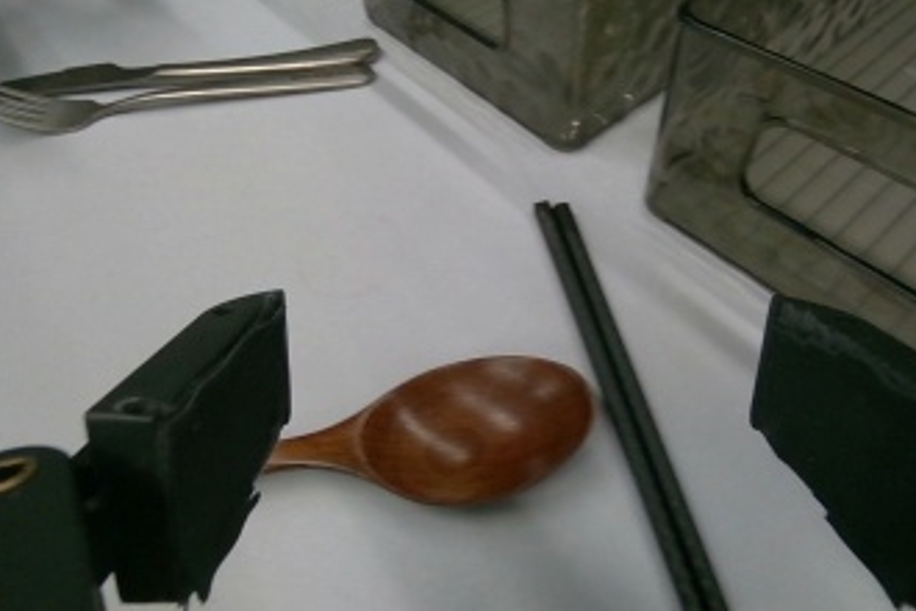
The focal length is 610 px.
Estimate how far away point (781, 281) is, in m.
0.191
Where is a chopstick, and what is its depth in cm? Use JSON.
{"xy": [625, 406], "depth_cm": 17.6}
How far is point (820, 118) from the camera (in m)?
0.150
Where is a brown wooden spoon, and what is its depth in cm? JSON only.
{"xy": [470, 431], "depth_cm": 16.1}
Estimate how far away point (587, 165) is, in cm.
23.8
